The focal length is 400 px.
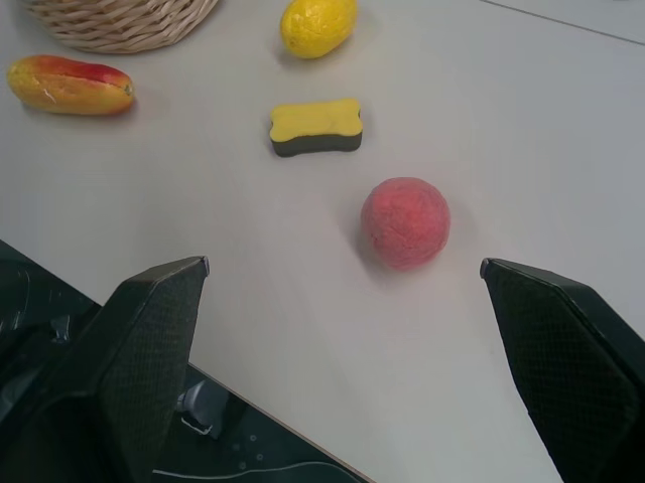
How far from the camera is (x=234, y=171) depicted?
0.319 metres

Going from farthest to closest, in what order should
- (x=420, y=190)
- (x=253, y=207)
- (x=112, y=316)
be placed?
(x=253, y=207)
(x=420, y=190)
(x=112, y=316)

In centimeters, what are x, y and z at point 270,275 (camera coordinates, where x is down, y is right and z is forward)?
(2.4, -3.3, 28.1)

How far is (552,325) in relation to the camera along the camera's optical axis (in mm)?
73

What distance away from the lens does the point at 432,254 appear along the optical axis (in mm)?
240

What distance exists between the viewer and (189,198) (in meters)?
0.313

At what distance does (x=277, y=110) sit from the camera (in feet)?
1.023

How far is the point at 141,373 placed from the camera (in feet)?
0.212

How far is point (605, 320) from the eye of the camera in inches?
2.60

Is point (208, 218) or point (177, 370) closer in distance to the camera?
point (177, 370)

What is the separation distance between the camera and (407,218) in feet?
0.747

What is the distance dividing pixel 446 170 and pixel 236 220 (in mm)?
163

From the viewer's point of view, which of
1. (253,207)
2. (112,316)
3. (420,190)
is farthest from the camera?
(253,207)

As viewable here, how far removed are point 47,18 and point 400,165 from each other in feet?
1.120

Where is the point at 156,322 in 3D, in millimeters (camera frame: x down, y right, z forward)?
(15, -29, 72)

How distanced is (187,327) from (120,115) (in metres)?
0.329

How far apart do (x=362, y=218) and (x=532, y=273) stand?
170mm

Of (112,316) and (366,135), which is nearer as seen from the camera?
(112,316)

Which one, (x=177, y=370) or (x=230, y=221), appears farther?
(x=230, y=221)

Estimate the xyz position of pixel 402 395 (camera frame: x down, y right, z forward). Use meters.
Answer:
(0.093, 0.052, 0.239)

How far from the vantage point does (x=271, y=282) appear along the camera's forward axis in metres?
0.279

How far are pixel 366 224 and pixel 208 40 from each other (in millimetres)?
266

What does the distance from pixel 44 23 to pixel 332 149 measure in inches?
11.84
